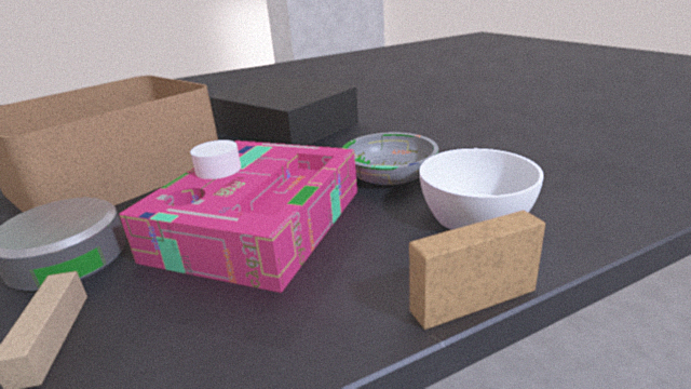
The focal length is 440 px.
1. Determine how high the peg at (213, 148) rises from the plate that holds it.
2.0 centimetres
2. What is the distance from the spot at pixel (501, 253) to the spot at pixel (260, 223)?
15.1 centimetres
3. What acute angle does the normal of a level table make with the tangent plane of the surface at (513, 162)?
6°
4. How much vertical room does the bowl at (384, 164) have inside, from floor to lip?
2.3 centimetres
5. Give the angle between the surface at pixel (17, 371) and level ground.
90°
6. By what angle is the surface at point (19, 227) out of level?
0°
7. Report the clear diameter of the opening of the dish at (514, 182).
8.9 centimetres
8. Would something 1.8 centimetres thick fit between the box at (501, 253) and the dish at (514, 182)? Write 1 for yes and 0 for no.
1
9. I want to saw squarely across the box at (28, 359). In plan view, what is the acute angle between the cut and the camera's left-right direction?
8°
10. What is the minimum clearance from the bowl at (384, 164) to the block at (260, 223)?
0.4 centimetres
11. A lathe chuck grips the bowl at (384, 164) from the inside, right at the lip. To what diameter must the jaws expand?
8.8 centimetres
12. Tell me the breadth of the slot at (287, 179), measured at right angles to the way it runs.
3.7 centimetres
